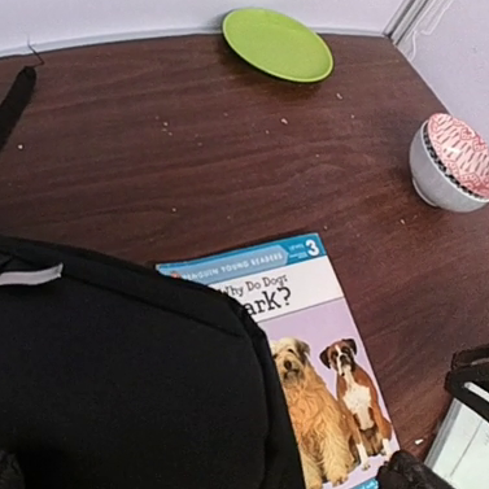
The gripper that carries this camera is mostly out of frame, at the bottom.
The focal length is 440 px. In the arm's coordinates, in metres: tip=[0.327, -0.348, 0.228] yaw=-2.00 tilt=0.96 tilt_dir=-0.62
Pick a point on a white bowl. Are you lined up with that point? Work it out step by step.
White bowl: pixel (455, 174)
Spot straight below the gripper: (124, 477)
Gap right in the image ≈ 0.312 m
Gap up in the image ≈ 0.274 m
Image right, in the arm's axes = (cos(yaw), sin(yaw)) = (cos(-2.00), sin(-2.00)) = (-0.416, -0.909)
Image up, in the arm's axes = (-sin(yaw), cos(yaw)) = (0.909, -0.416)
Move = gap right × image right + gap up × image up = 0.312 × (-0.416, -0.909) + 0.274 × (0.909, -0.416) = (0.119, -0.398) m
Target = tip + move = (0.327, -0.348) + (0.119, -0.398) = (0.446, -0.746) m
Length of the move = √(0.119² + (-0.398)²) = 0.415 m
Lined up (within 0.02 m)? 0.415 ≥ 0.02, so no
